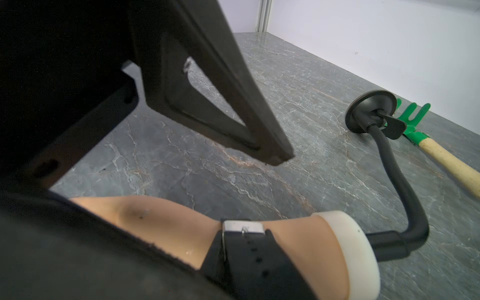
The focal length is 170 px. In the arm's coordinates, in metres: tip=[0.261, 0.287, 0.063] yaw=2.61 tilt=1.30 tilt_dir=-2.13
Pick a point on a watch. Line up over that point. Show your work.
Watch: pixel (249, 256)
Where the gripper would land: (235, 268)
Error right in the picture ≈ -0.001 m
Error up in the picture ≈ -0.017 m, after correcting for the viewing angle (in raw pixels, the point is above the landing spot)
Picture right, in the arm's axes = (cos(yaw), sin(yaw)) = (cos(2.61), sin(2.61)) = (-0.862, 0.507)
Picture up, in the arm's axes = (-sin(yaw), cos(yaw)) = (-0.507, -0.862)
Move = error right × picture right + error up × picture up = -0.001 × (-0.862, 0.507) + (-0.017) × (-0.507, -0.862) = (0.009, 0.014) m
Goal = tip + move = (0.261, 0.287) + (0.009, 0.014) = (0.270, 0.301) m
Length of the move = √(0.009² + 0.014²) = 0.017 m
Lined up before moving (within 0.02 m)? 0.017 < 0.02, so yes
